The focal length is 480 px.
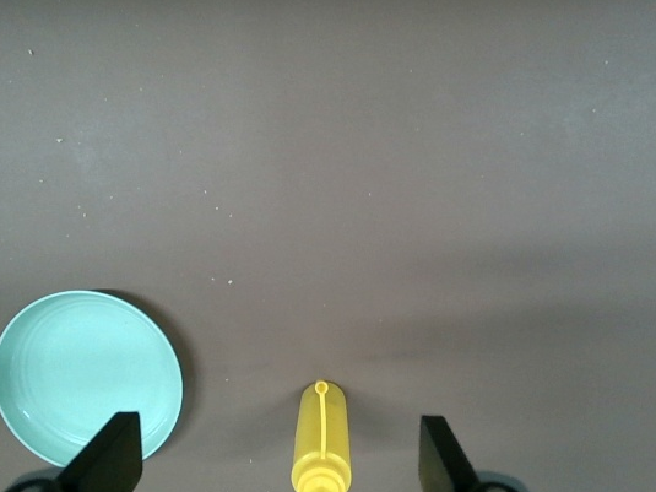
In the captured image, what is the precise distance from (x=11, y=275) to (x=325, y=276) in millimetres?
333

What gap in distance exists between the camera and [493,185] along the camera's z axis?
47.8 centimetres

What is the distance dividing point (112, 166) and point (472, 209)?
0.367m

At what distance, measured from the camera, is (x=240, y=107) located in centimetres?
46.8

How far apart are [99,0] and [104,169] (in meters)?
0.163

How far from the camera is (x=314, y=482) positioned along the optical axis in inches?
14.33

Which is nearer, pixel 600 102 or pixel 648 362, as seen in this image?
pixel 600 102

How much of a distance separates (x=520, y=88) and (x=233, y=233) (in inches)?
12.51

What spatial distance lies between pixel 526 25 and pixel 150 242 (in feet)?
1.408

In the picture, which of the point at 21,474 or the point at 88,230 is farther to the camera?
the point at 21,474

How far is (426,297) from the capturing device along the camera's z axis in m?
0.492

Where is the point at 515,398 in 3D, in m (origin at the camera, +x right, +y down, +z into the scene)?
(0.200, 0.162, 0.506)

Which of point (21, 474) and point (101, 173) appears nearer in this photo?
point (101, 173)

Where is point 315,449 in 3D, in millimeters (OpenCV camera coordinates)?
(-10, 168, 388)

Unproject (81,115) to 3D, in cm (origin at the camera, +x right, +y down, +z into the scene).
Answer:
(-24.7, -13.0, 46.9)

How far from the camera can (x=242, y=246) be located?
1.596 feet

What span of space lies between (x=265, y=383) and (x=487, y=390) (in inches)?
9.32

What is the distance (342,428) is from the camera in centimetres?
44.3

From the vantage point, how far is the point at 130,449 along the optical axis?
14.0cm

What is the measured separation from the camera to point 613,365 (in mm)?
502

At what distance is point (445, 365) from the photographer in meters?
0.502
